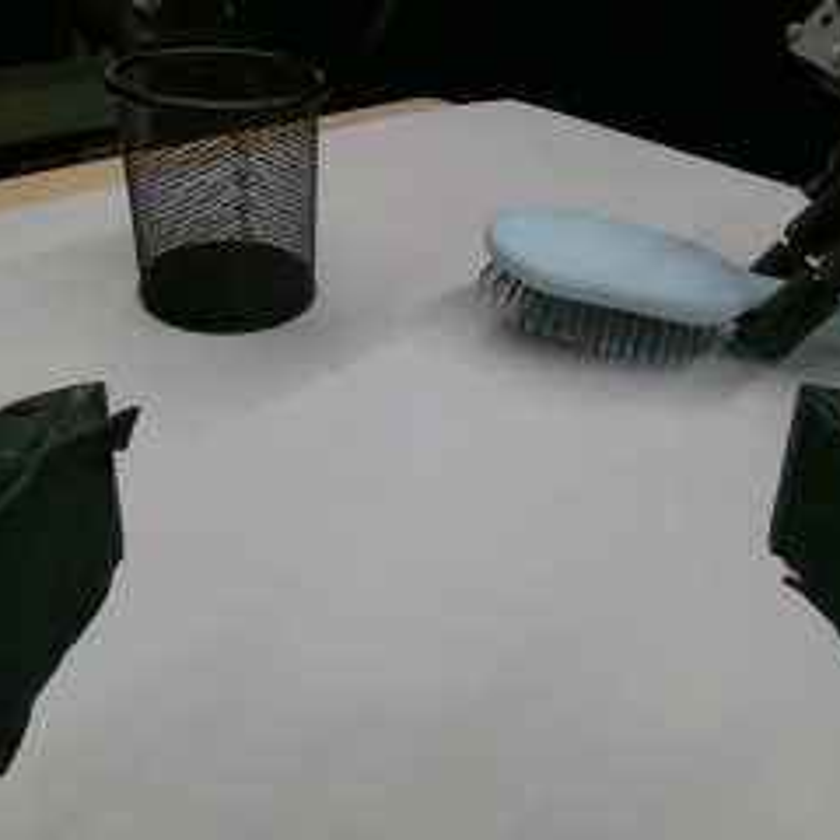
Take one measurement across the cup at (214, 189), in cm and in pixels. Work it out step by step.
Actual size ≈ 7.7 cm
Edge pixels: (127, 189), (316, 189)
Size in pixels = 316 − 127 = 189 px
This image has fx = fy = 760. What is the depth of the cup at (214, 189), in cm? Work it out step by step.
Distance = focal length × actual size / size in pixels = 760 × 7.7 / 189 = 31.0 cm
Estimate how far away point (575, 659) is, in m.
0.213
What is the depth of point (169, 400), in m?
0.294
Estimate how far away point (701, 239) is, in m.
0.470
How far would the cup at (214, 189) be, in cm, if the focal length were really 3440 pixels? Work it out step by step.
Distance = focal length × actual size / size in pixels = 3440 × 7.7 / 189 = 140.1 cm
